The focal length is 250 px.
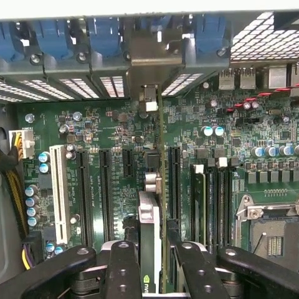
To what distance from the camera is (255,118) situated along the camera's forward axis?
216 mm

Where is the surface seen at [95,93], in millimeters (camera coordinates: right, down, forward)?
(-39, -40, 174)

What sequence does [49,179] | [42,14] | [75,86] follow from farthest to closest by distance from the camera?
1. [49,179]
2. [75,86]
3. [42,14]

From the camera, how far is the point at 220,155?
223 mm

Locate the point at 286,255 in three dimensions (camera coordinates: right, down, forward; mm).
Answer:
(131, 102, 240)

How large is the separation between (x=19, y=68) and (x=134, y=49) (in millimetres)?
51

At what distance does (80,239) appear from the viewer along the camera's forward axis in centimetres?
22.2

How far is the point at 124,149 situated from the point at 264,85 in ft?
0.42

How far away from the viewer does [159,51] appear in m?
0.11

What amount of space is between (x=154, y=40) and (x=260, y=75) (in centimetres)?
13.6

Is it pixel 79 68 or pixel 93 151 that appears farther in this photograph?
pixel 93 151

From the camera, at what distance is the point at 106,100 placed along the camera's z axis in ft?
0.70

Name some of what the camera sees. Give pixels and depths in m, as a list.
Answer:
- processor socket (277,233): 0.236 m
- blue latches (55,37): 0.091 m
- gpu (149,231): 0.133 m
- green motherboard (104,127): 0.217 m

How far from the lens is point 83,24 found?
10.2cm

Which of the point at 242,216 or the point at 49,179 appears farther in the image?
the point at 242,216

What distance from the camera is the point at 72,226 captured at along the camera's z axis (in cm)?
22.0

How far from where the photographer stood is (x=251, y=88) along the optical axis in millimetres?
208

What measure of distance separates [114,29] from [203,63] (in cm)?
4.2
